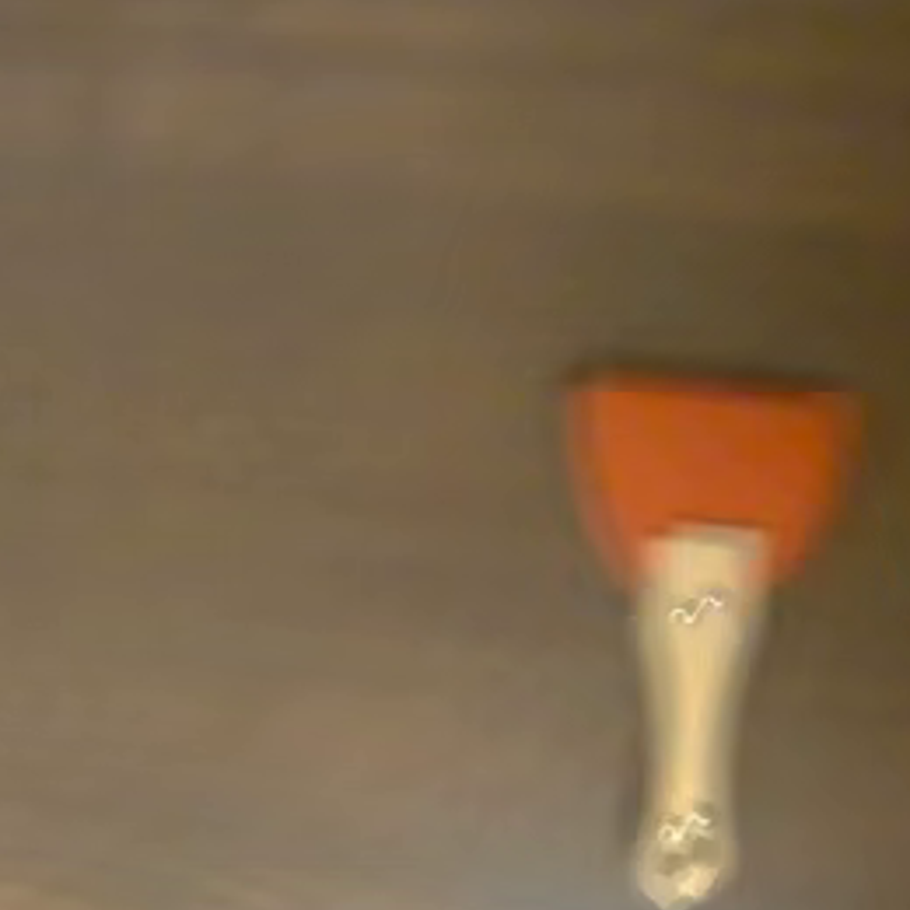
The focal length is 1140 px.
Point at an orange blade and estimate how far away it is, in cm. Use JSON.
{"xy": [705, 453], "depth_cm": 41.9}
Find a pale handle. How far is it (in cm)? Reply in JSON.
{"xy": [698, 621], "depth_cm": 40.1}
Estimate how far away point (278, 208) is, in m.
0.431
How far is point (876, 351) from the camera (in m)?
0.436
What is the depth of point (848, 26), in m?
0.452
